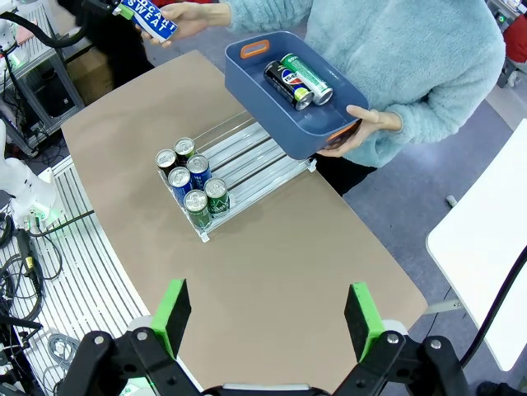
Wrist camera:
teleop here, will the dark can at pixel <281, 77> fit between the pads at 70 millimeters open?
yep

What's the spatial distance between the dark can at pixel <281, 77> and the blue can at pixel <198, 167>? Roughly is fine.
Approximately 272 millimeters.

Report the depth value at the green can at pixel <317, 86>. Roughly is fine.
586 millimeters from the camera.

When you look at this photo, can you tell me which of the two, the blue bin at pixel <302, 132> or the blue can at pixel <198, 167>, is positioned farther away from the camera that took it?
That would be the blue can.

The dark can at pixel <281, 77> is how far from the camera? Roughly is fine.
Looks like 585 millimeters.

